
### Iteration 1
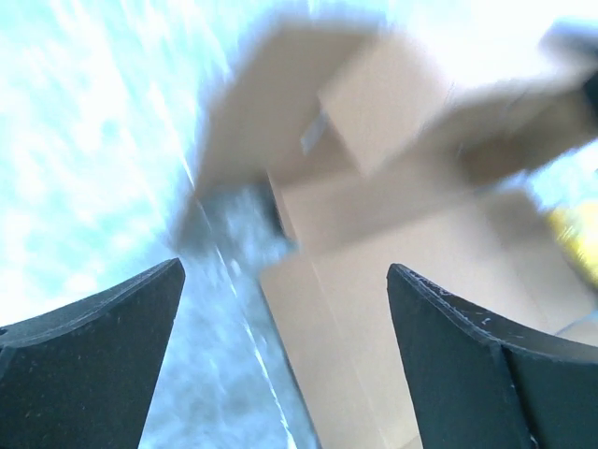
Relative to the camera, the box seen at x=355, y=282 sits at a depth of 0.331 metres.
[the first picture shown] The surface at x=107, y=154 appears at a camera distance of 0.283 metres.
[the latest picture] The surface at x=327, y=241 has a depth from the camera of 0.335 metres.

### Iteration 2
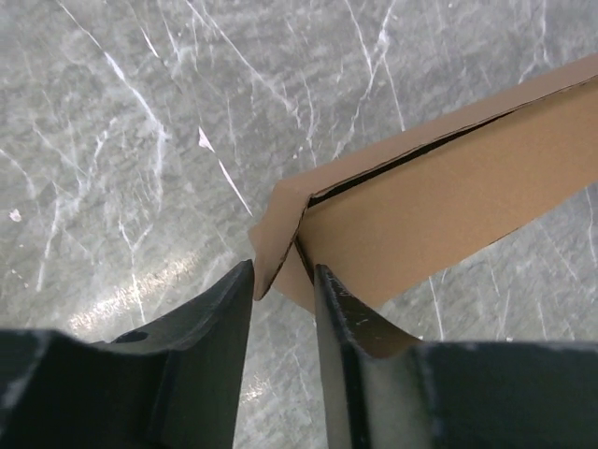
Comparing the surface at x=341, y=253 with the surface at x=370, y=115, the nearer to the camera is the surface at x=341, y=253.
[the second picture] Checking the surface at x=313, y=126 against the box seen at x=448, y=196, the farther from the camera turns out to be the surface at x=313, y=126.
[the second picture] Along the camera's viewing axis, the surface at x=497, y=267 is 0.403 metres out.
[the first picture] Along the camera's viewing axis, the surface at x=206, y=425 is 0.241 metres out.
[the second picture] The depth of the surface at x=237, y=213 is 0.354 metres.
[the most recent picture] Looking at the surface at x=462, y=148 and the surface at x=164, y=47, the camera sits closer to the surface at x=462, y=148.
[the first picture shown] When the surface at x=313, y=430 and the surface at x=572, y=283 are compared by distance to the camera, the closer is the surface at x=313, y=430.
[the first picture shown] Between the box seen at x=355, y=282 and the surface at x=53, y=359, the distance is 0.279 metres.
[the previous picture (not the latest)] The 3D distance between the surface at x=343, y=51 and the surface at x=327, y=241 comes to 0.185 metres.
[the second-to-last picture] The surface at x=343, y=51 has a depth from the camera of 0.180 metres.
